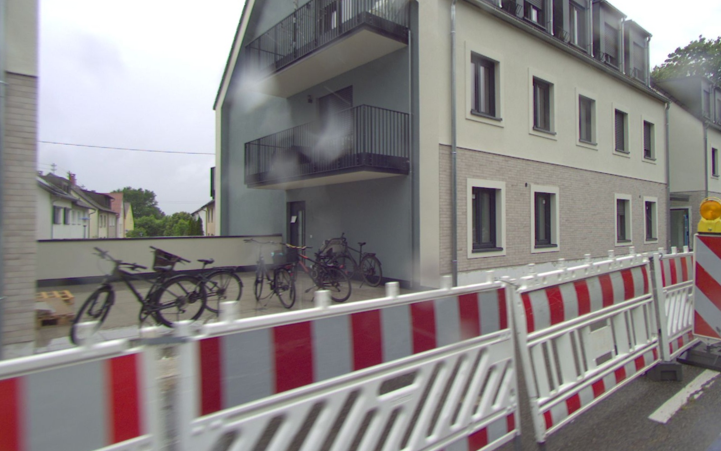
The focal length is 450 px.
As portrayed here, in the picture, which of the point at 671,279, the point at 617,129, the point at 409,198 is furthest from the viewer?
the point at 617,129

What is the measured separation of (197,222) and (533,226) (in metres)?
39.5

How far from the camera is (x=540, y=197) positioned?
11.6 m

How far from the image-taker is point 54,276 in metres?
11.0

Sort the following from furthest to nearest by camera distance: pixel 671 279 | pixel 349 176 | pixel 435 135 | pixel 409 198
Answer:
pixel 349 176 > pixel 409 198 > pixel 435 135 > pixel 671 279

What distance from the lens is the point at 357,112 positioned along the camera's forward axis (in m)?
11.6

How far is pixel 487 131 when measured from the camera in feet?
32.5

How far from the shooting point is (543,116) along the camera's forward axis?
1198cm

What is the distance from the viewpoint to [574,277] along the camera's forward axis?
12241 mm

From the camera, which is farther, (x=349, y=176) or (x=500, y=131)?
(x=349, y=176)

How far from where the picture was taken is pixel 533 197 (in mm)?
11026

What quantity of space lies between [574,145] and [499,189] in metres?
3.75

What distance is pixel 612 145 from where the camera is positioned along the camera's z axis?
45.6 ft

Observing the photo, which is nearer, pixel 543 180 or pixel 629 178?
pixel 543 180

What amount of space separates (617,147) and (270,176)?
10856mm

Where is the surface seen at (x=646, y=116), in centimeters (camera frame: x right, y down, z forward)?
(1021, -372, 1574)

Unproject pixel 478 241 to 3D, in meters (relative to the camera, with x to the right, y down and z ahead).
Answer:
(2.62, 0.35, 9.98)

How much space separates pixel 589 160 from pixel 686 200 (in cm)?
1217

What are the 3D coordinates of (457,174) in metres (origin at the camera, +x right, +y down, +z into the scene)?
(2.01, -1.00, 9.24)

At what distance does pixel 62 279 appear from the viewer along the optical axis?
36.4 ft

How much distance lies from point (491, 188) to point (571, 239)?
3621 millimetres

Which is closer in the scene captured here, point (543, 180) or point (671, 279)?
point (671, 279)

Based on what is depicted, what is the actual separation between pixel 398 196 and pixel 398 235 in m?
0.89
